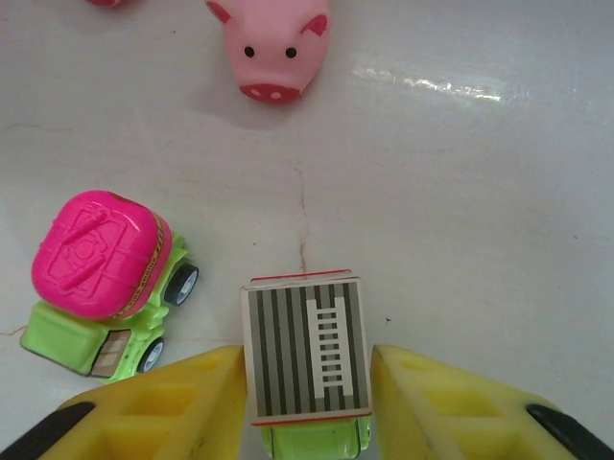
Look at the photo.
Operator: If a horizontal line sweeps down the photo from its top edge, which would it touch first, the grey-topped truck at (305,330) or the pig?
Robot: the pig
Operator: Counting pixel rows from the top of the image, which of the grey-topped truck at (305,330) or the pig has the lower row index?
Robot: the pig
Operator: Which side of the pig would I tap, right or left as seen in the image, to move it closer to the magenta-topped truck at (96,254)?
Robot: right
Operator: If the gripper was sweeping rightward in the camera view to line up with the magenta-topped truck at (96,254) and stopped now, which describes its error, stopped short or overshot?
Robot: overshot
